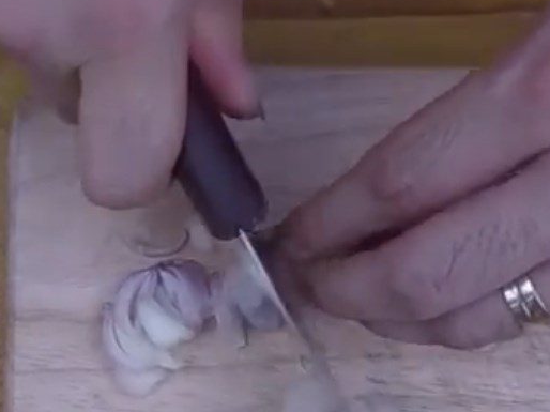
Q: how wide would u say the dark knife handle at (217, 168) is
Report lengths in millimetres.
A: 20mm or so.
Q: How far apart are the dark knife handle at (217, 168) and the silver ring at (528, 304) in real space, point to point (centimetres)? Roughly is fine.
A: Approximately 10cm.
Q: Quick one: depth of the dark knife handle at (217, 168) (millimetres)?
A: That's 559mm.
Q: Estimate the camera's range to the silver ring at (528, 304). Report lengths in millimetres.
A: The depth is 572mm.
